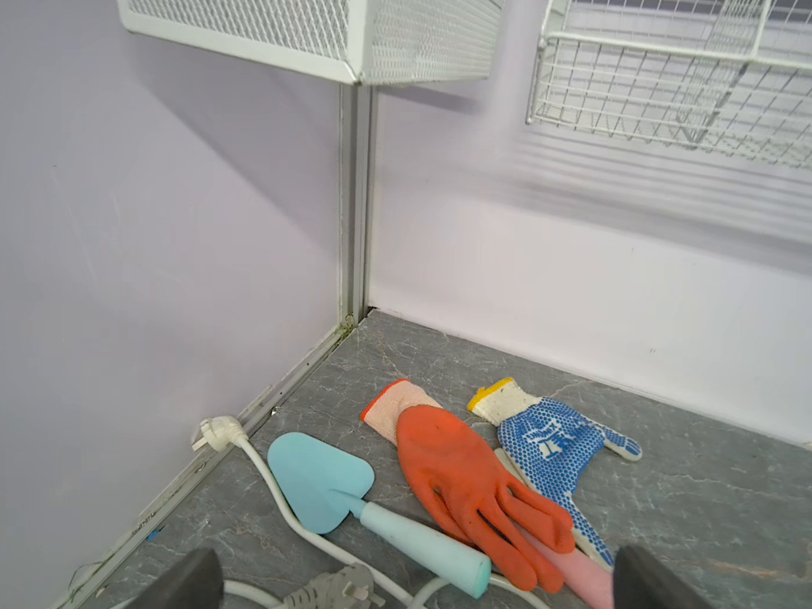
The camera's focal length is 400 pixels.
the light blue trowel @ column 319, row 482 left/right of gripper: left
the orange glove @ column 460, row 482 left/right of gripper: right
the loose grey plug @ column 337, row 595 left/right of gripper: left
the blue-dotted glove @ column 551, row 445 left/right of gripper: right
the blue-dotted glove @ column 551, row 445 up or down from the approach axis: down
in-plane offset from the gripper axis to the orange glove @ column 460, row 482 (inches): right 1.7, then down 5.7
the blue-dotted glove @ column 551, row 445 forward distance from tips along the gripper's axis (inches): 9.6
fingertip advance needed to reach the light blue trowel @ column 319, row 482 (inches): 7.3
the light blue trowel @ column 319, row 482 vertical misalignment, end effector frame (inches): down 6.1
